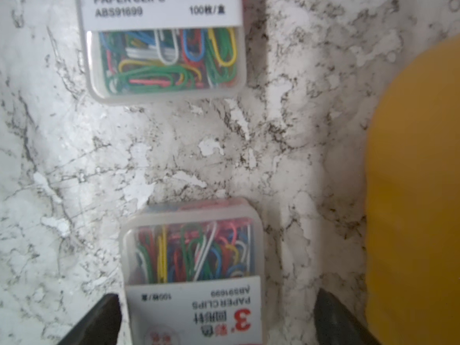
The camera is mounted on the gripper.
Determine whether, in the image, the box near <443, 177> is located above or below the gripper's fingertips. above
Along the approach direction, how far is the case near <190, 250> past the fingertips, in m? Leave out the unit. 0.006
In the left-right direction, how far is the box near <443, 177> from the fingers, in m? right 0.056
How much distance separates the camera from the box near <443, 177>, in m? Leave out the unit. 0.066
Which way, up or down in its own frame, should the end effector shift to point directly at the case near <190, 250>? up
